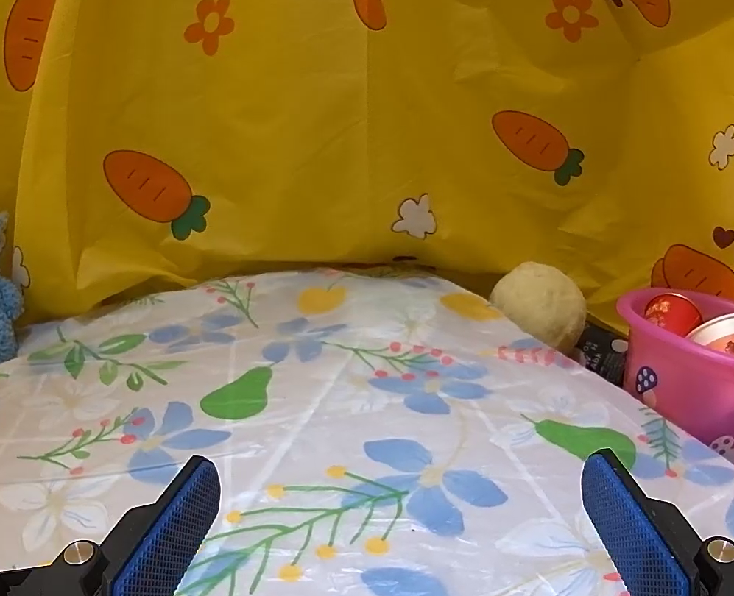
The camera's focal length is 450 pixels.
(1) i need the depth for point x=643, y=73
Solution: 57.2 centimeters.
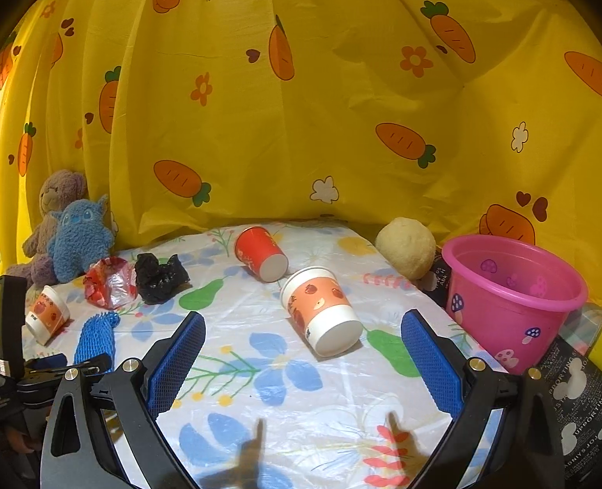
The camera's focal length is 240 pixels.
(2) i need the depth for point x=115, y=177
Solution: 40.8 centimeters.
